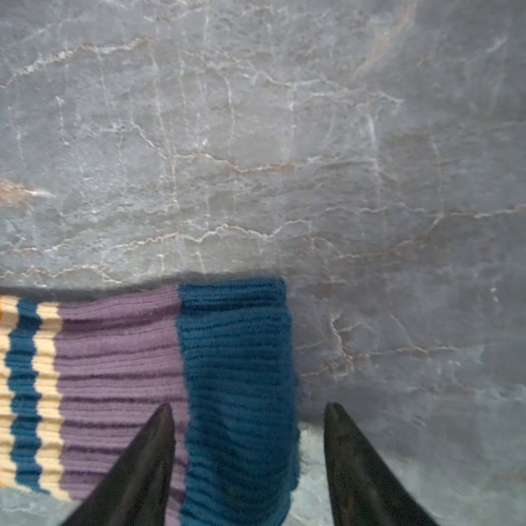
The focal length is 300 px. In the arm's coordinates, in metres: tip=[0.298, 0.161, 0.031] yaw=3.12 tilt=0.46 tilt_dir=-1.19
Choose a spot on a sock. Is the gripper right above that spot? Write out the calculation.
Sock: at (6, 391)
Going straight down, the gripper lands at: (250, 416)
Gap right in the image ≈ -0.112 m
Gap up in the image ≈ -0.007 m, after correcting for the viewing angle (in raw pixels, the point is above the landing spot)
Image right, in the arm's axes = (cos(yaw), sin(yaw)) = (cos(3.12), sin(3.12)) = (-1.000, 0.022)
Image up, in the arm's axes = (-sin(yaw), cos(yaw)) = (-0.022, -1.000)
Move = gap right × image right + gap up × image up = -0.112 × (-1.000, 0.022) + (-0.007) × (-0.022, -1.000) = (0.112, 0.005) m
New position = tip + move = (0.298, 0.161) + (0.112, 0.005) = (0.410, 0.166) m
Distance to move = √(0.112² + 0.005²) = 0.112 m
Lined up (within 0.02 m)? 0.112 ≥ 0.02, so no
